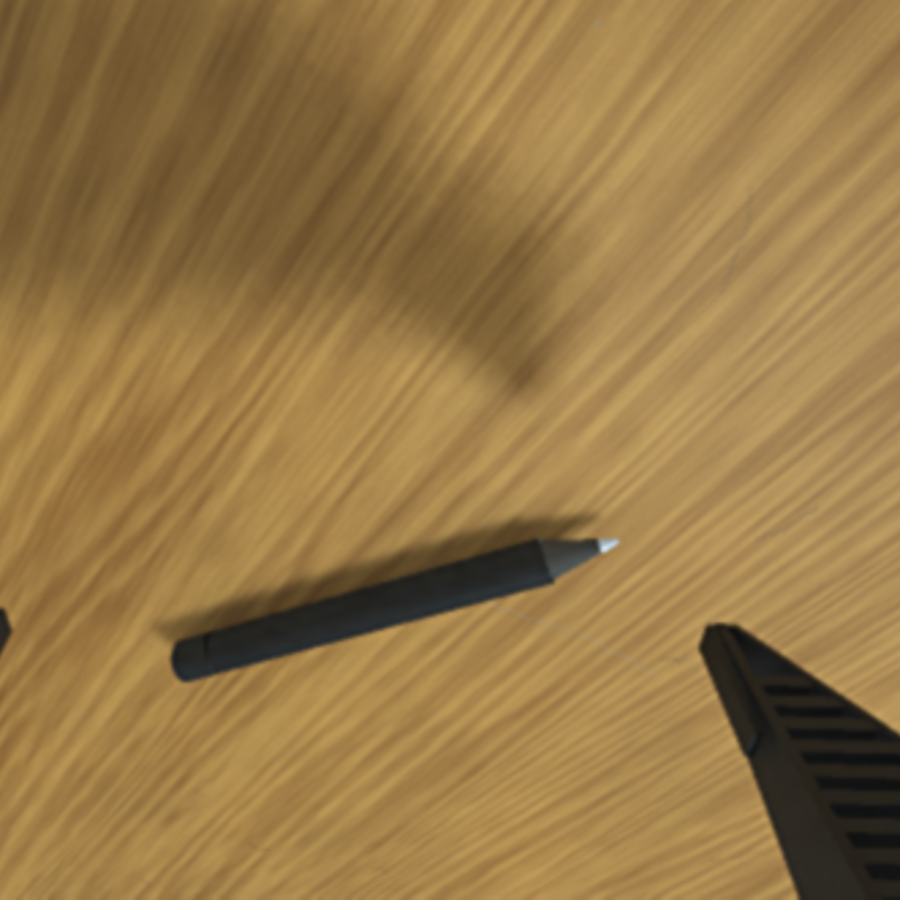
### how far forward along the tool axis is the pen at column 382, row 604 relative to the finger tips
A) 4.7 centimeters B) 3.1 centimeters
B

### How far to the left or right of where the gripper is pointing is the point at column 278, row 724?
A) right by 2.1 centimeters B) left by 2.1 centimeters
B

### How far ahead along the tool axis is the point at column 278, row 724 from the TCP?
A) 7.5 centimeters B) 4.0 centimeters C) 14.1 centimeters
B

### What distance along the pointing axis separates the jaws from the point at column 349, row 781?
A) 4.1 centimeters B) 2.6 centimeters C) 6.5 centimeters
A

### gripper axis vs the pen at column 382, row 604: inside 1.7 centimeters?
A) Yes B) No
B

